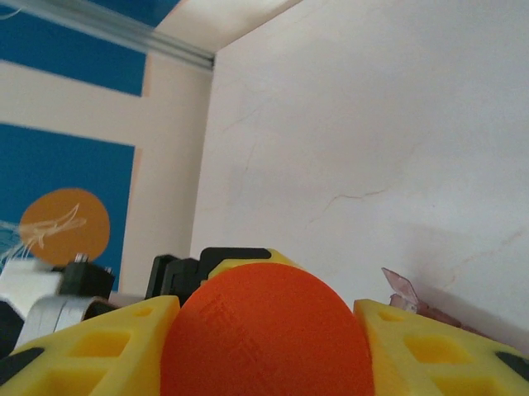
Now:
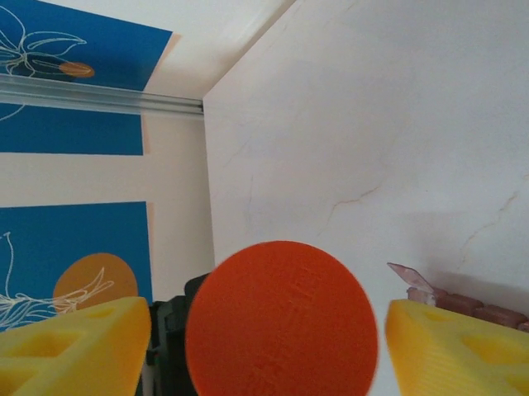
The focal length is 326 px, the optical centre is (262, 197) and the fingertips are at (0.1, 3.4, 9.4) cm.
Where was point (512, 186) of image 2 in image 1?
[521, 222]
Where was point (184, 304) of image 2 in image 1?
[196, 271]
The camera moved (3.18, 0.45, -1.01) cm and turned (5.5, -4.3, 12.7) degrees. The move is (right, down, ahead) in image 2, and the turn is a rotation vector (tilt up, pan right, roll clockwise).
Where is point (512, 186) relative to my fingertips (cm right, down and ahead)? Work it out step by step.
In image 1: (521, 222)
Lens distortion: small
Without the rotation = (521, 222) rotated by (-5.5, 4.3, -12.7) degrees = (567, 191)
Shift in x = 567 - 512 = 55 px
Pixels from centre = 567 - 262 = 305 px
Depth = (focal length × move right - pixels from centre × move ahead) / shift = (326 × 3.18 - 305 × (-1.01)) / 55 = (1036.68 - (-308.05)) / 55 = 1344.73 / 55 = 24.4 cm
Right of the camera ≈ 18.9 cm
Down from the camera ≈ -0.9 cm
Offset = (right, down, depth) - fingertips = (18.9, -0.9, 24.4) - (0.1, 3.4, 9.4) = (18.8, -4.3, 15.0) cm
Is that point where the fingertips would close? no
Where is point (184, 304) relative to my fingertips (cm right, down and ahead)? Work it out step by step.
In image 1: (196, 271)
Lens distortion: small
Without the rotation = (196, 271) rotated by (-5.5, 4.3, -12.7) degrees = (241, 314)
Shift in x = 241 - 184 = 57 px
Pixels from centre = 241 - 262 = -21 px
Depth = (focal length × move right - pixels from centre × move ahead) / shift = (326 × 3.18 - (-21) × (-1.01)) / 57 = (1036.68 - 21.21) / 57 = 1015.47 / 57 = 17.8 cm
Right of the camera = (x - centre x) × depth / focal length = (184 - 262) × 17.8 / 326 = -4.3 cm
Down from the camera = (y - centre y) × depth / focal length = (304 - 197) × 17.8 / 326 = 5.8 cm
Offset = (right, down, depth) - fingertips = (-4.3, 5.8, 17.8) - (0.1, 3.4, 9.4) = (-4.4, 2.4, 8.4) cm
Is that point where the fingertips would close? no
